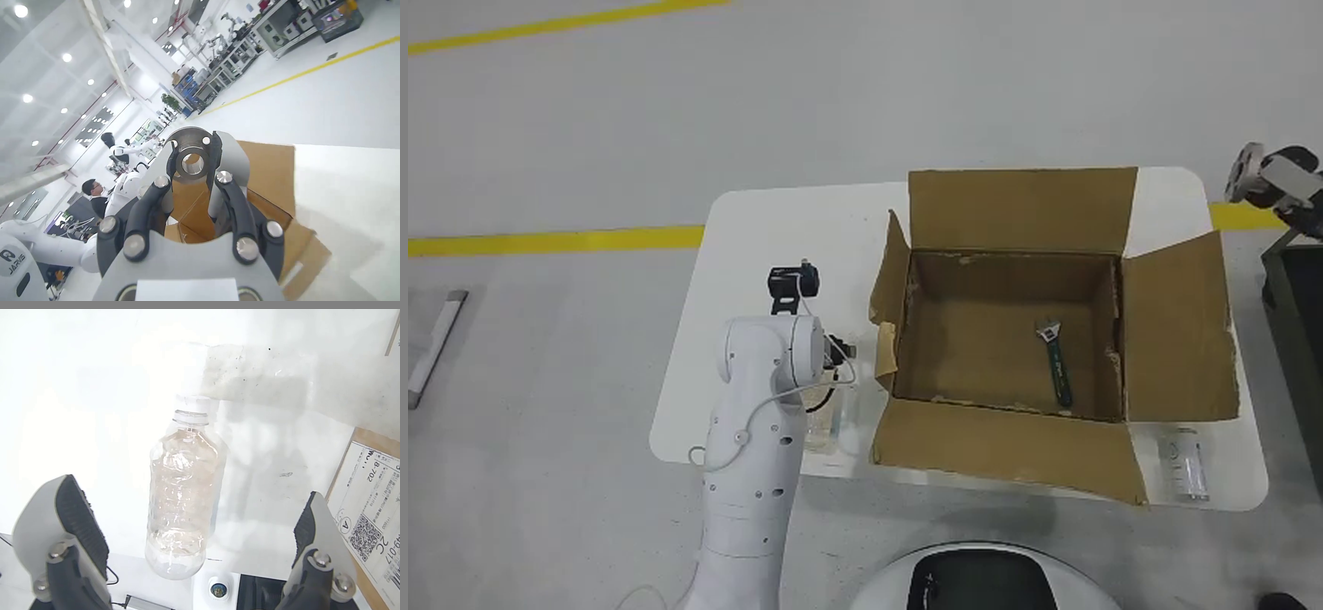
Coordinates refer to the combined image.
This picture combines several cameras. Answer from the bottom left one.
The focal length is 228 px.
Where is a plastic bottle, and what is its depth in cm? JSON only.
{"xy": [184, 476], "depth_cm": 19.2}
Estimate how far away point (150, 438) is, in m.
0.239
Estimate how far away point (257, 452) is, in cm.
23.1
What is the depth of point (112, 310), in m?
0.193
